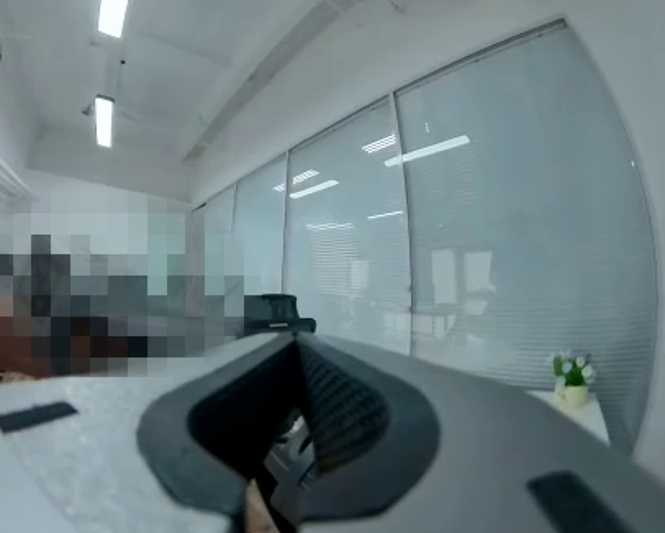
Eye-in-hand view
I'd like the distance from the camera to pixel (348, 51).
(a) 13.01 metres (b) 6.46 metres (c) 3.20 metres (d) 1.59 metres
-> (d)
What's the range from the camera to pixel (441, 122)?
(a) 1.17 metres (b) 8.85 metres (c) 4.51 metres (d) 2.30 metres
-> (a)
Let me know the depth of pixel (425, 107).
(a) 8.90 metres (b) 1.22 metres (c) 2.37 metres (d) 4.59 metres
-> (b)
